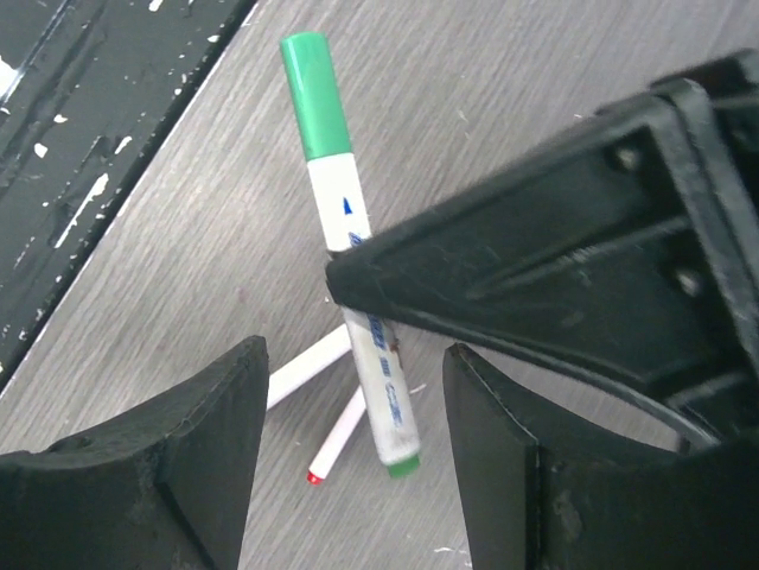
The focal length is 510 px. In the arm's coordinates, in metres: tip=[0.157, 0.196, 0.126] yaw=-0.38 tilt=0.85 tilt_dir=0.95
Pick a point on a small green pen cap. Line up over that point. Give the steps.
Small green pen cap: pixel (305, 46)
Going straight down, the gripper lands at: (353, 353)
Error right in the picture ≈ -0.016 m
Error up in the picture ≈ 0.078 m
Picture right, in the arm's axes = (cos(yaw), sin(yaw)) = (cos(-0.38), sin(-0.38)) = (0.929, -0.371)
Picture up, in the arm's axes = (-sin(yaw), cos(yaw)) = (0.371, 0.929)
Move = error right × picture right + error up × picture up = -0.016 × (0.929, -0.371) + 0.078 × (0.371, 0.929) = (0.014, 0.078) m
New position = tip + move = (0.157, 0.196) + (0.014, 0.078) = (0.171, 0.274) m
Distance to move = √(0.014² + 0.078²) = 0.079 m
Already lined up (within 0.02 m)? 0.079 ≥ 0.02, so no
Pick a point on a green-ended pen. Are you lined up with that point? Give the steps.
Green-ended pen: pixel (330, 157)
Going straight down, the gripper lands at: (353, 353)
Error right in the picture ≈ -0.010 m
Error up in the picture ≈ 0.052 m
Picture right, in the arm's axes = (cos(yaw), sin(yaw)) = (cos(-0.38), sin(-0.38)) = (0.929, -0.371)
Picture up, in the arm's axes = (-sin(yaw), cos(yaw)) = (0.371, 0.929)
Move = error right × picture right + error up × picture up = -0.010 × (0.929, -0.371) + 0.052 × (0.371, 0.929) = (0.010, 0.052) m
New position = tip + move = (0.157, 0.196) + (0.010, 0.052) = (0.167, 0.248) m
Distance to move = √(0.010² + 0.052²) = 0.053 m
Lined up (within 0.02 m)? 0.053 ≥ 0.02, so no
